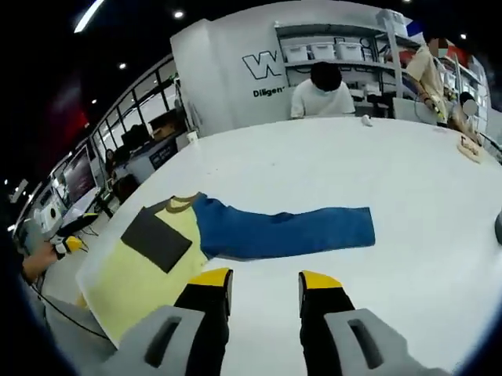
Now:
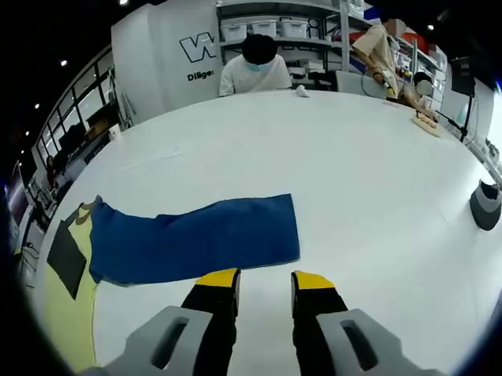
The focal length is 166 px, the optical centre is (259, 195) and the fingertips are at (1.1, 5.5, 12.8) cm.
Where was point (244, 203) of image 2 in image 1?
[341, 211]
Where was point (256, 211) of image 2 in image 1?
[349, 217]
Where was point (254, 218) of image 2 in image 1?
[347, 223]
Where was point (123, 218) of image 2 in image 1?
[238, 213]
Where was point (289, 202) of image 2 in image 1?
[367, 213]
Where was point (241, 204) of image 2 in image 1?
[339, 211]
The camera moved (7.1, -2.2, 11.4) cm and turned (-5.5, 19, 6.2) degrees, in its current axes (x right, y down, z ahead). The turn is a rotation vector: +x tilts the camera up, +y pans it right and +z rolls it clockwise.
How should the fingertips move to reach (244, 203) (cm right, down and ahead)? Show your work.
Match in image 1: (341, 211)
Lens distortion: too large to triangulate
Estimated depth ≈ 20.7 cm
Right of the camera = (x − centre x) × depth / focal length = (244 − 259) × 20.7 / 166 = -1.9 cm
Down from the camera = (y − centre y) × depth / focal length = (203 − 195) × 20.7 / 166 = 1.0 cm
Offset = (right, down, depth) − fingertips = (-1.9, 1.0, 20.7) − (1.1, 5.5, 12.8) = (-3.0, -4.5, 7.9) cm
Between the fingers? no
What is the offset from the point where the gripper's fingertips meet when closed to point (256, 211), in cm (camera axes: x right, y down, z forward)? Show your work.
Match in image 1: (349, 217)
Lens distortion: too large to triangulate
Estimated depth ≈ 19.7 cm
Right of the camera = (x − centre x) × depth / focal length = (256 − 259) × 19.7 / 166 = -0.4 cm
Down from the camera = (y − centre y) × depth / focal length = (211 − 195) × 19.7 / 166 = 1.9 cm
Offset = (right, down, depth) − fingertips = (-0.4, 1.9, 19.7) − (1.1, 5.5, 12.8) = (-1.5, -3.6, 6.9) cm
Between the fingers? no
